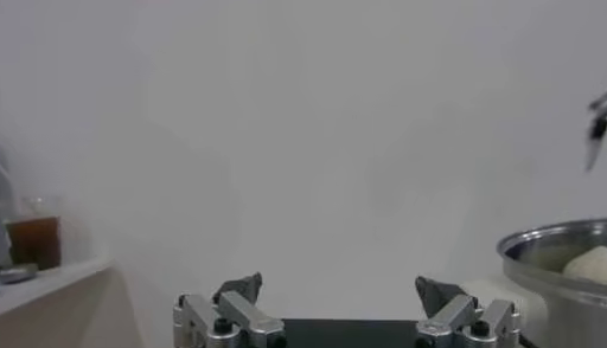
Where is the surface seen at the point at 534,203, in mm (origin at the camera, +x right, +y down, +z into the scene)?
(387, 48, 631)

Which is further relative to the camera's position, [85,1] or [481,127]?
[85,1]

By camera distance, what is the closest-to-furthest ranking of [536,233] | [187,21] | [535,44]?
[536,233]
[535,44]
[187,21]

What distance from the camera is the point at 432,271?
2.156 ft

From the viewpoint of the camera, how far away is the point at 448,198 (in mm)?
648

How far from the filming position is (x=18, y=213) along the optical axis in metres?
0.673

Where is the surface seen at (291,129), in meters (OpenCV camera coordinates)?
(-0.020, -0.075, 0.678)

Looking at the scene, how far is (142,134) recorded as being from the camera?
0.712 metres

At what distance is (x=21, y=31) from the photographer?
0.736 meters

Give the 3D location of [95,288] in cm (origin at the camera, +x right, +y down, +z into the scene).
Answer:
(-38.4, 21.2, 73.2)

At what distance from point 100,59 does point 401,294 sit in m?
0.674

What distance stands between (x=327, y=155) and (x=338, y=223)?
0.118m

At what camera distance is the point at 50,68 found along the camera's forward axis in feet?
2.397

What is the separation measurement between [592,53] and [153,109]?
74.4 cm

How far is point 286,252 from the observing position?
0.687 meters

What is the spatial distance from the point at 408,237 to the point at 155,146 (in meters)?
0.471

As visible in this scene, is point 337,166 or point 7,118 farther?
point 7,118

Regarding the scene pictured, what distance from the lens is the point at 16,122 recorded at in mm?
740

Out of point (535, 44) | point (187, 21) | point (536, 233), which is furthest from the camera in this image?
point (187, 21)

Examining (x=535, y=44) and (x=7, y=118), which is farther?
(x=7, y=118)

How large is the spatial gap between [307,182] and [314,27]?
262 mm

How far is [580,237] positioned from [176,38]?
2.237ft

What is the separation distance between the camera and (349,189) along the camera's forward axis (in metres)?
0.669
